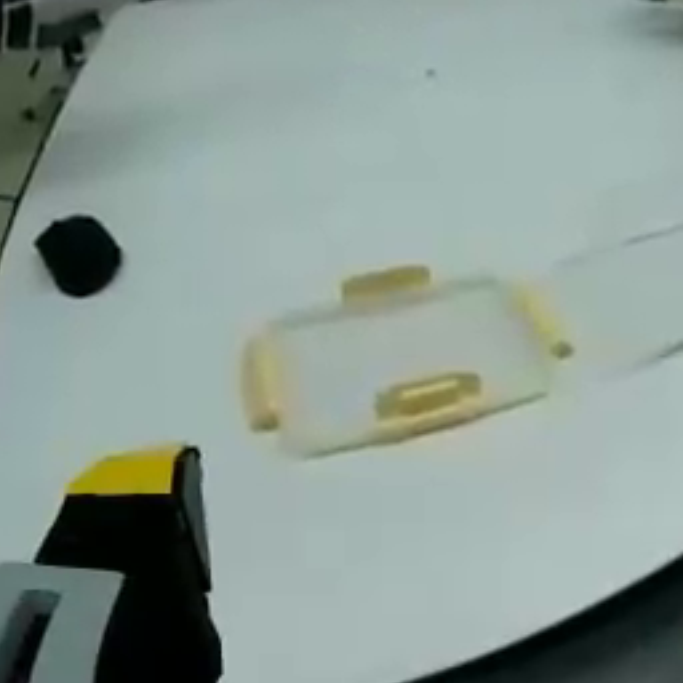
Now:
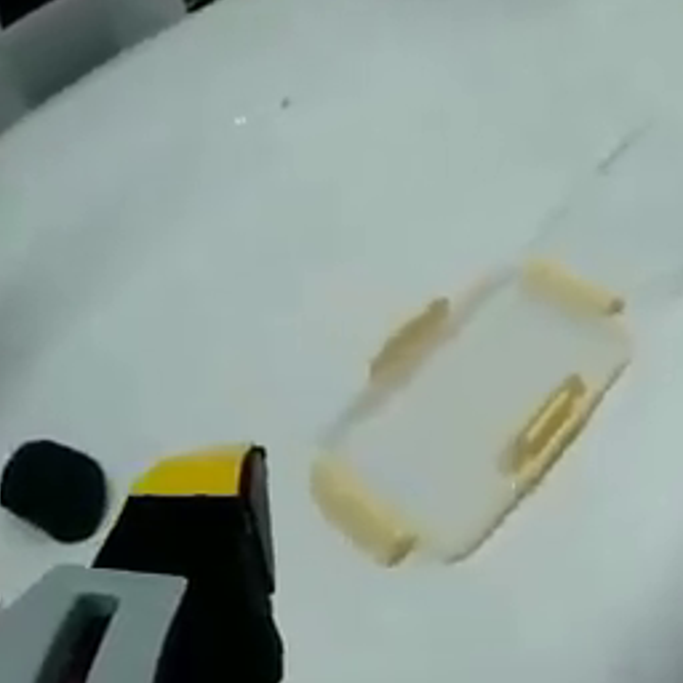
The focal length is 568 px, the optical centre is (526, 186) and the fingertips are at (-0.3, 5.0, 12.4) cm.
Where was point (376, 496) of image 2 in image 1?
[278, 379]
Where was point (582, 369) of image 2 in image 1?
[489, 376]
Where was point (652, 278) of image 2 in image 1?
[613, 347]
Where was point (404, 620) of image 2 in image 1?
[232, 471]
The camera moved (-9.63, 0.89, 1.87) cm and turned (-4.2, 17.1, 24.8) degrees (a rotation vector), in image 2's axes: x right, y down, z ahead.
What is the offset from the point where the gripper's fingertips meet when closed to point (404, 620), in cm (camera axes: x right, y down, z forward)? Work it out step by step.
Same point in image 1: (232, 471)
Lens distortion: large, but it mostly cancels out here
With the camera's turn undone = (232, 471) rotated by (4.2, -17.1, -24.8) degrees = (174, 616)
Disparity in x = 174 - 404 = -230 px
Pixels from centre = 174 - 526 = -352 px
Depth = (focal length × move right - pixels from centre × move ahead) / disparity = (568 × (-9.63) - (-352) × 1.87) / (-230) = (-5469.84 - (-658.24)) / (-230) = -4811.6 / (-230) = 20.9 cm
Right of the camera ≈ -5.9 cm
Down from the camera ≈ 20.9 cm
Offset = (right, down, depth) - fingertips = (-5.9, 20.9, 20.9) - (-0.3, 5.0, 12.4) = (-5.6, 15.9, 8.5) cm
Between the fingers? no
